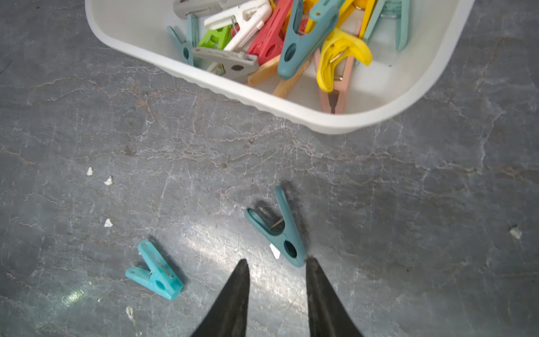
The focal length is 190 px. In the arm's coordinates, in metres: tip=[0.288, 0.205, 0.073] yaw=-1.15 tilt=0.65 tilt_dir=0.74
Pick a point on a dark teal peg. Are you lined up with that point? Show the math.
Dark teal peg: pixel (293, 235)
Where the gripper would land if lowered vertically: (289, 246)
Gap right in the picture: about 0.004 m
Gap up in the picture: about 0.008 m
Picture right, in the arm's axes = (cos(yaw), sin(yaw)) = (cos(-1.15), sin(-1.15)) = (0.408, -0.913)
Picture up, in the arm's axes = (-sin(yaw), cos(yaw)) = (0.913, 0.408)
Move = gap right * picture right + gap up * picture up = 0.004 * (0.408, -0.913) + 0.008 * (0.913, 0.408) = (0.009, 0.000) m
Goal = tip + move = (0.288, 0.205) + (0.009, 0.000) = (0.297, 0.205) m
Distance to move = sqrt(0.009^2 + 0.000^2) = 0.009 m
Lined up (within 0.02 m)? 0.009 < 0.02, so yes
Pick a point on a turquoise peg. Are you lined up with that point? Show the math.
Turquoise peg: pixel (156, 273)
Where the gripper would land if lowered vertically: (289, 246)
Gap right in the picture: about -0.118 m
Gap up in the picture: about -0.029 m
Picture right, in the arm's axes = (cos(yaw), sin(yaw)) = (cos(-1.15), sin(-1.15)) = (0.408, -0.913)
Picture up, in the arm's axes = (-sin(yaw), cos(yaw)) = (0.913, 0.408)
Move = gap right * picture right + gap up * picture up = -0.118 * (0.408, -0.913) + (-0.029) * (0.913, 0.408) = (-0.075, 0.096) m
Goal = tip + move = (0.288, 0.205) + (-0.075, 0.096) = (0.213, 0.301) m
Distance to move = sqrt((-0.075)^2 + 0.096^2) = 0.122 m
Lined up (within 0.02 m)? 0.122 >= 0.02, so no
